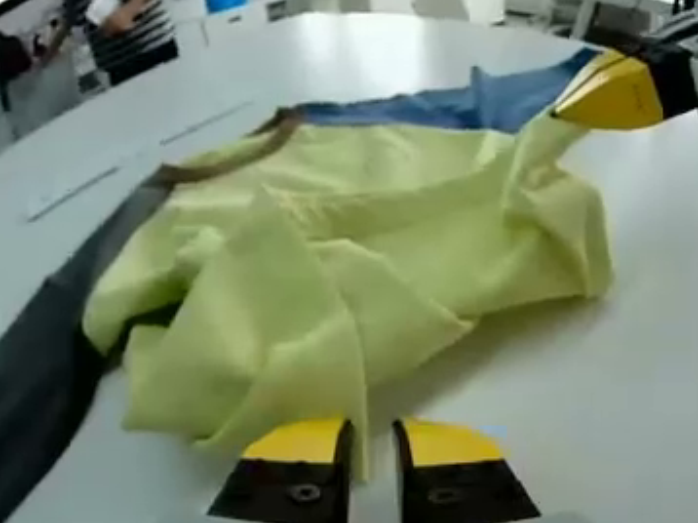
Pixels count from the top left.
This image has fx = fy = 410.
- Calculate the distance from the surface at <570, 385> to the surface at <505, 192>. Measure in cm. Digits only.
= 8.5
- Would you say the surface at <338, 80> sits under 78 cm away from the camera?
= Yes
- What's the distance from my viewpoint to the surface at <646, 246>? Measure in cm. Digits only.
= 17.7
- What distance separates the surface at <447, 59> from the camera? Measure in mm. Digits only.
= 441
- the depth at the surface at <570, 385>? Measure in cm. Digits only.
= 13.9
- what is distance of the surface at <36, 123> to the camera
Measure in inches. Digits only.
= 66.4
